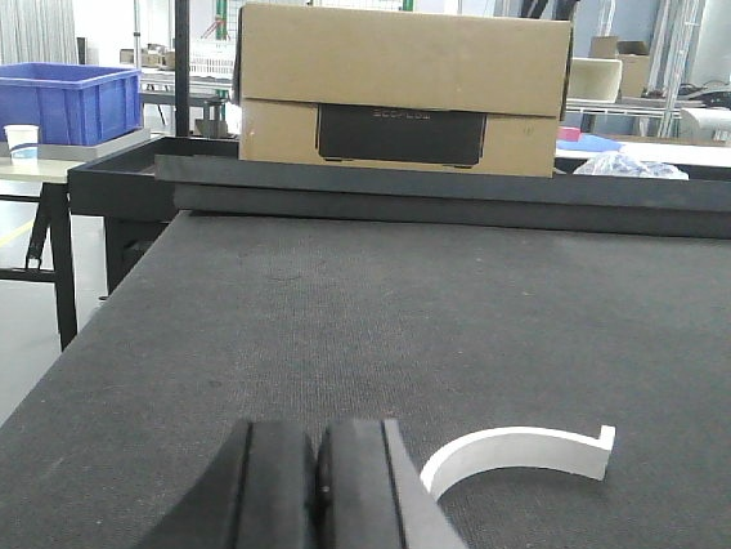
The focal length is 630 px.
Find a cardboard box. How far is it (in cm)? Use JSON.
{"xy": [342, 86], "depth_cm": 88.8}
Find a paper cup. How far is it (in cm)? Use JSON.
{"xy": [23, 135], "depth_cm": 134.2}
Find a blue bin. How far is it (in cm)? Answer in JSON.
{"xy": [80, 103], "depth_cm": 141.5}
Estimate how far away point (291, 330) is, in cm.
55.9
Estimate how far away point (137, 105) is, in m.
1.723
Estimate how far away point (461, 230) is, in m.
0.901
